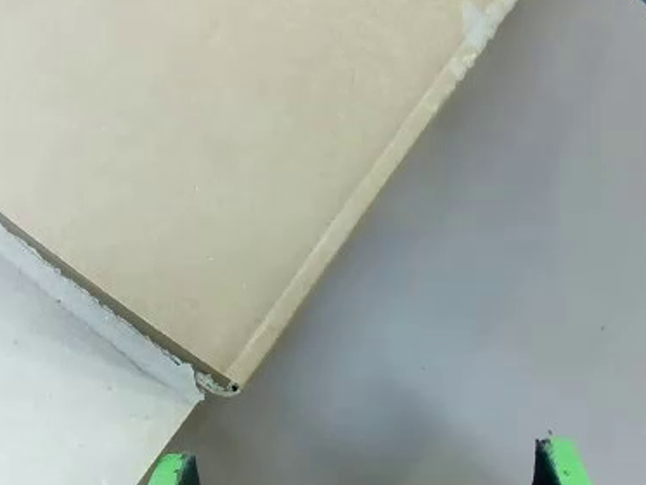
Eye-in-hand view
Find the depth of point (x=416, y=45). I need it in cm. 16.2
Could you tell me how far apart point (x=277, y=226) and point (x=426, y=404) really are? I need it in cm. 13.8
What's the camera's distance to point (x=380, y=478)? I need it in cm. 24.5
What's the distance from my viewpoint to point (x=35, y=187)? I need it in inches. 5.0
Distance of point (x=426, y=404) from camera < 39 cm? Yes
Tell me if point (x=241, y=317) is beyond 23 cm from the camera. No
